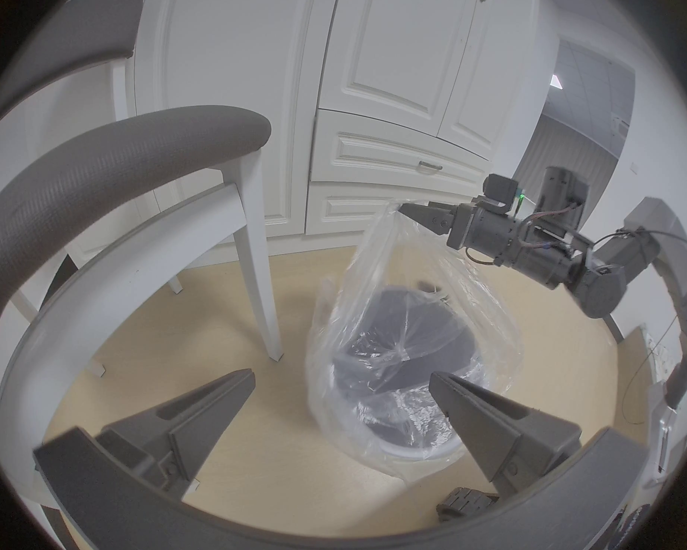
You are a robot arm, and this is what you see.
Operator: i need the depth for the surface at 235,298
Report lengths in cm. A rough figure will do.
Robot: 49cm from the camera.
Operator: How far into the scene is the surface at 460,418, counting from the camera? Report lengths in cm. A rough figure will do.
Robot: About 6cm.
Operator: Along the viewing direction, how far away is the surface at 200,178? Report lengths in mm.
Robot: Close to 359mm.
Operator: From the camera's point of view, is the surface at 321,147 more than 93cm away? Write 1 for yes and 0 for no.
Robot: 0
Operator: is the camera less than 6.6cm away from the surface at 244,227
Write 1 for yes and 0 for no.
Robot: 0
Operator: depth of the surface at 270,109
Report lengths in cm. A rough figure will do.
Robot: I'd estimate 32cm.
